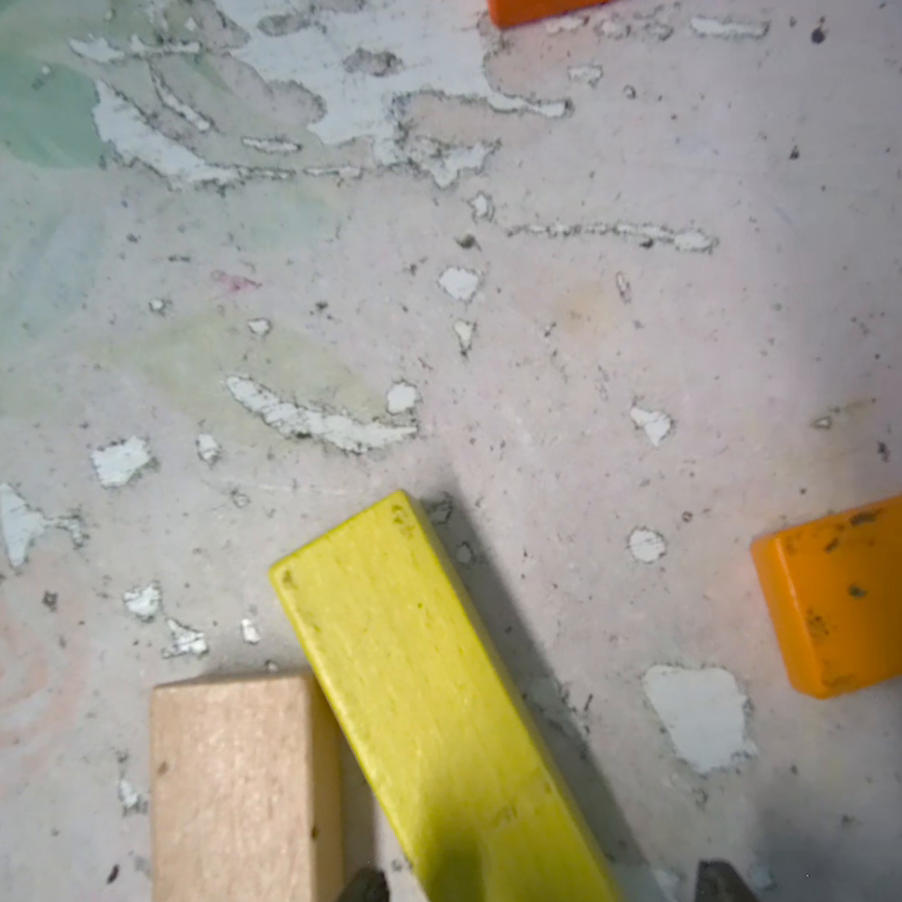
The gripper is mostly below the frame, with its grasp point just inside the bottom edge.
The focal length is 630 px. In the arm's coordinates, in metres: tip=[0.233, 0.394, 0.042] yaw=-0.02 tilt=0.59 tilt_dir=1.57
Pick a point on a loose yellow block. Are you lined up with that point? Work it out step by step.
Loose yellow block: pixel (457, 760)
Where the gripper would land: (531, 863)
Offset right in the picture ≈ -0.013 m
Offset up in the picture ≈ 0.015 m
Picture right, in the arm's axes = (cos(yaw), sin(yaw)) = (cos(-0.02), sin(-0.02)) = (1.000, -0.020)
Picture up, in the arm's axes = (-sin(yaw), cos(yaw)) = (0.020, 1.000)
Move = offset right × picture right + offset up × picture up = -0.013 × (1.000, -0.020) + 0.015 × (0.020, 1.000) = (-0.013, 0.015) m
Target = tip + move = (0.233, 0.394) + (-0.013, 0.015) = (0.220, 0.409) m
Length of the move = √((-0.013)² + 0.015²) = 0.01985 m
Lined up (within 0.02 m)? 0.01985 < 0.02, so yes
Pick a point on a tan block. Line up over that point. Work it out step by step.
Tan block: pixel (232, 847)
Where the gripper would land: (531, 863)
Offset right in the picture ≈ -0.053 m
Offset up in the picture ≈ 0.000 m
Picture right, in the arm's axes = (cos(yaw), sin(yaw)) = (cos(-0.02), sin(-0.02)) = (1.000, -0.020)
Picture up, in the arm's axes = (-sin(yaw), cos(yaw)) = (0.020, 1.000)
Move = offset right × picture right + offset up × picture up = -0.053 × (1.000, -0.020) + 0.000 × (0.020, 1.000) = (-0.053, 0.001) m
Target = tip + move = (0.233, 0.394) + (-0.053, 0.001) = (0.180, 0.395) m
Length of the move = √((-0.053)² + 0.001²) = 0.053 m
Lined up already (within 0.02 m)? 0.053 ≥ 0.02, so no
